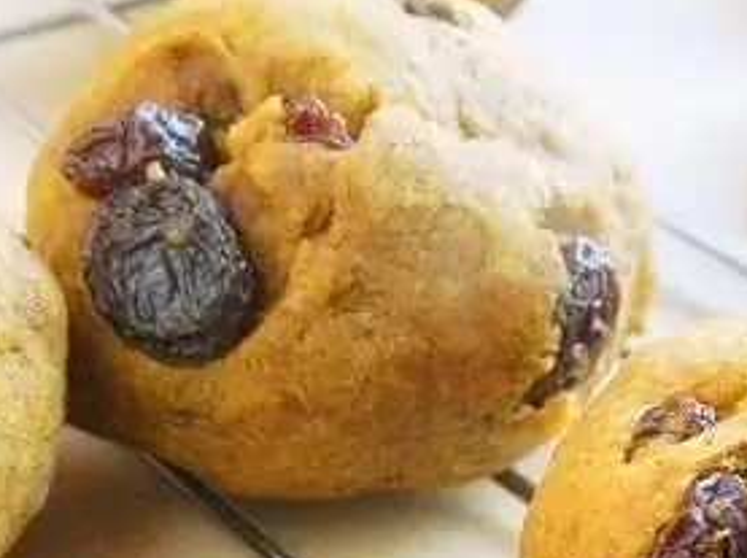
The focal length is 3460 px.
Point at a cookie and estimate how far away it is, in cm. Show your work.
Pixel: (333, 235)
Edges: (31, 187), (651, 284)
Size in pixels = √((651 - 31)² + (284 - 187)²) = 628 px
Real size ≈ 4.8 cm
Depth = focal length · real size / size in pixels = 3460 · 4.8 / 628 = 26.4 cm
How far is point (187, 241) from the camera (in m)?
0.26
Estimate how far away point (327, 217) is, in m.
0.26
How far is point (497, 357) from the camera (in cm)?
26.4
